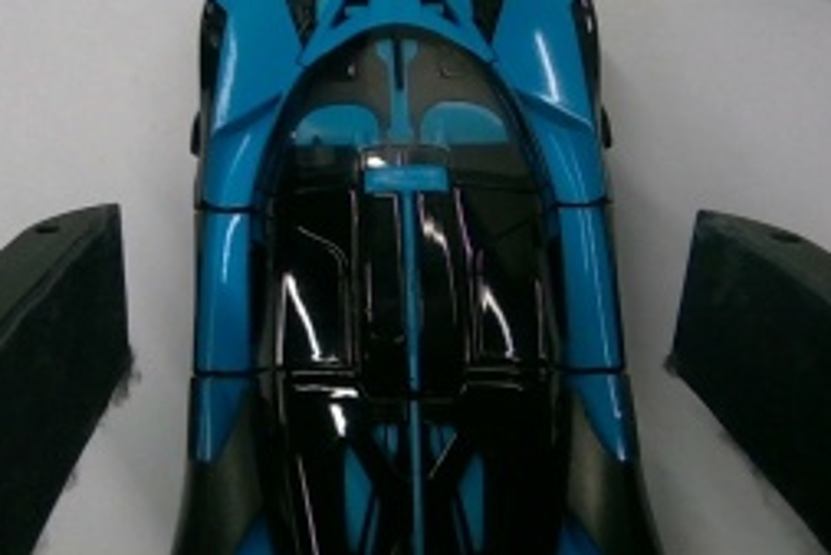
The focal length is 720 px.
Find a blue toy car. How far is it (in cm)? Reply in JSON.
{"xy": [412, 454], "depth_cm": 9.3}
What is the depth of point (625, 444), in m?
0.098
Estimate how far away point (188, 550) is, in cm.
9.4
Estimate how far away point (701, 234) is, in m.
0.089
